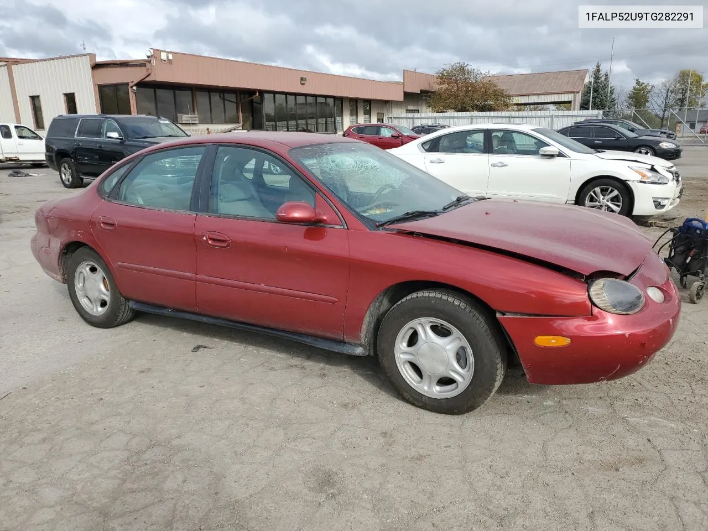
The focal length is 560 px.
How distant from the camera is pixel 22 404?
3.40 metres

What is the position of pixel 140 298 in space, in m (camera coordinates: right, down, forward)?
(-1.63, 0.26, 4.24)

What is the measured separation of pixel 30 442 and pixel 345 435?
5.55ft

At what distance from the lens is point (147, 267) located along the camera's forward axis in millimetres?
4047

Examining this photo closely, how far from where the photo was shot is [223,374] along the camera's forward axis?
372 cm

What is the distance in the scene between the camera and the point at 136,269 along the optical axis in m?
4.12

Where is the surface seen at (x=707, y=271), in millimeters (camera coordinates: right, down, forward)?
(3183, 52, 5008)

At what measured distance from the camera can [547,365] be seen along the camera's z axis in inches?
111

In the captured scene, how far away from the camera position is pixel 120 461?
279 centimetres

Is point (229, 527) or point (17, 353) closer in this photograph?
point (229, 527)

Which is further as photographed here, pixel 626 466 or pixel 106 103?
pixel 106 103

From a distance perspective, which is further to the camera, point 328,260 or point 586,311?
point 328,260

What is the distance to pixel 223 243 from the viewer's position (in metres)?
3.65

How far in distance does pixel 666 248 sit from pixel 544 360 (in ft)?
17.5

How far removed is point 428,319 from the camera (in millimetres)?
3031

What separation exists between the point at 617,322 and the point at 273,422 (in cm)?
188

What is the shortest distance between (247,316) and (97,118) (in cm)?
1247

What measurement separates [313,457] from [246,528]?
0.54 meters

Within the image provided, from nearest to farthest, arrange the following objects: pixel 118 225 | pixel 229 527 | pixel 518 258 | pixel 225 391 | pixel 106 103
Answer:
pixel 229 527
pixel 518 258
pixel 225 391
pixel 118 225
pixel 106 103

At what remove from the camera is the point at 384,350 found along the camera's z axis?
3199mm

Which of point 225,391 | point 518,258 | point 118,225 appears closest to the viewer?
point 518,258

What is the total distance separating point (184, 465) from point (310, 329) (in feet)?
3.58

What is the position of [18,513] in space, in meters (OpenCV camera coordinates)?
(-1.47, 1.09, 2.43)
